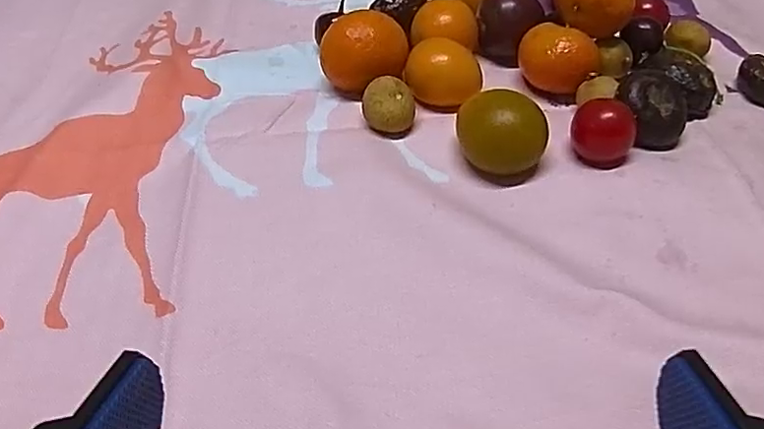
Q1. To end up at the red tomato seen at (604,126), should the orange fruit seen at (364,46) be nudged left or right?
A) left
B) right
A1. B)

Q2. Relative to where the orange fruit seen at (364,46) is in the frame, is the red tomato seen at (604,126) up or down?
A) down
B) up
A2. A)

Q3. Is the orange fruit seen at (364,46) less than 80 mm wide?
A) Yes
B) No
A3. A)

